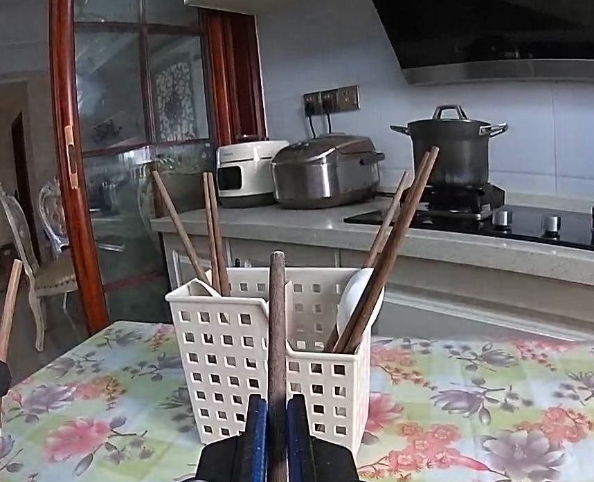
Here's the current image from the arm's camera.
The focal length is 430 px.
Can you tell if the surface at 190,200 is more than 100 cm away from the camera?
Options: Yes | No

Yes

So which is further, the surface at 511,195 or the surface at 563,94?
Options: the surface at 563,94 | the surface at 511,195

the surface at 511,195

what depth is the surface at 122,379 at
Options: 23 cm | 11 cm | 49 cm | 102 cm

49 cm

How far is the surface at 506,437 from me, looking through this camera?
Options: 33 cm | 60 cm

33 cm

